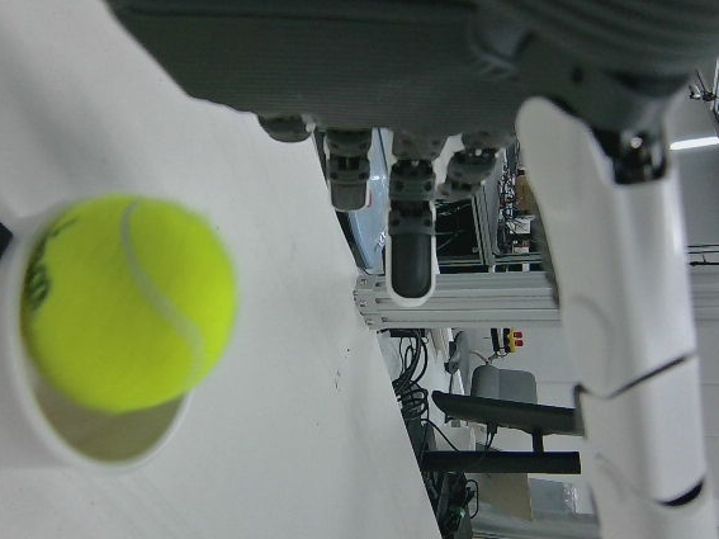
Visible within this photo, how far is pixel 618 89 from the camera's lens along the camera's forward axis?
69mm

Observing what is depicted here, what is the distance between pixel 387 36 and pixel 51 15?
0.286 metres

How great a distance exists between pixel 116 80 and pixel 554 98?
0.320 meters

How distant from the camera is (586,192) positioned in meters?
0.081

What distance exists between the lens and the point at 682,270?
0.085 m

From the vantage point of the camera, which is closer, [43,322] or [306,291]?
[43,322]

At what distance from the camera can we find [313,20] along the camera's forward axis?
7.7 centimetres

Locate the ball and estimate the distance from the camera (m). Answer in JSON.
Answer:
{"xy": [122, 305], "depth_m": 0.160}

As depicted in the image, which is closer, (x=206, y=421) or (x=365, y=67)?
(x=365, y=67)

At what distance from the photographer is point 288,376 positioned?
0.535 m

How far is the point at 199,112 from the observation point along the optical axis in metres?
0.420

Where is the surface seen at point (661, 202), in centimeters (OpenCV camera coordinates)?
(4.0, -0.9, 7.9)

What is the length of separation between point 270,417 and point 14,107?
315mm

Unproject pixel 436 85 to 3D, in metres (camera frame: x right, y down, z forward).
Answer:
(0.011, -0.027, 0.085)

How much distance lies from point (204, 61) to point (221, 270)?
0.098 meters

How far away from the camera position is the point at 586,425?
10.3 cm

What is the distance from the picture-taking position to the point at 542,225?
94mm
